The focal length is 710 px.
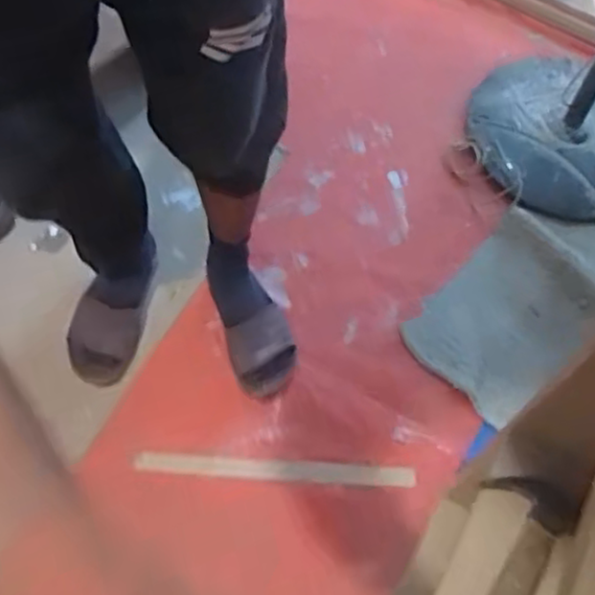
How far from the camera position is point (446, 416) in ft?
3.56

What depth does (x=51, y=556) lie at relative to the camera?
1.05 m

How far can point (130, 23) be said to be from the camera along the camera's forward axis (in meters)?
0.72

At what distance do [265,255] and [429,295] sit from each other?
289 millimetres

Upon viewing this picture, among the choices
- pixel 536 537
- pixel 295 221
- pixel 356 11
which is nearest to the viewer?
pixel 536 537

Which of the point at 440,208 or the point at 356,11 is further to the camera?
the point at 356,11

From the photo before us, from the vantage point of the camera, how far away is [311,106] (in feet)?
4.39

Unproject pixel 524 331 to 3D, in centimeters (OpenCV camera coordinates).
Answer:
(37.4, 5.4, 115.3)

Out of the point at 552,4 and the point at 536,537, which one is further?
the point at 552,4

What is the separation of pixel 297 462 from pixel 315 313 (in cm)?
23.6

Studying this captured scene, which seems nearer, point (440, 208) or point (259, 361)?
point (259, 361)

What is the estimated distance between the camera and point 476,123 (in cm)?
128.8

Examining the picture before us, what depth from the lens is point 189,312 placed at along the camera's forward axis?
1198 millimetres

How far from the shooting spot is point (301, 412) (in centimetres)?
112.0

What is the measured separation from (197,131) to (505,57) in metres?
0.80

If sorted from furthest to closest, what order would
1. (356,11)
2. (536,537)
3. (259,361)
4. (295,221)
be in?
1. (356,11)
2. (295,221)
3. (259,361)
4. (536,537)

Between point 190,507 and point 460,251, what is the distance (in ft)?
1.96

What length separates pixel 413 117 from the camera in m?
1.33

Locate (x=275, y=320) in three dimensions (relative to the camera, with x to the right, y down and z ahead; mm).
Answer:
(-32, 32, 1148)

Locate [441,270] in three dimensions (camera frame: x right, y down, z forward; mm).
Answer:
(252, -49, 1220)

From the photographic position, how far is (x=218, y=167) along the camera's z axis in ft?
2.91

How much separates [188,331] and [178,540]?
0.31m

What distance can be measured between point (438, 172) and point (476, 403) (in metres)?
0.44
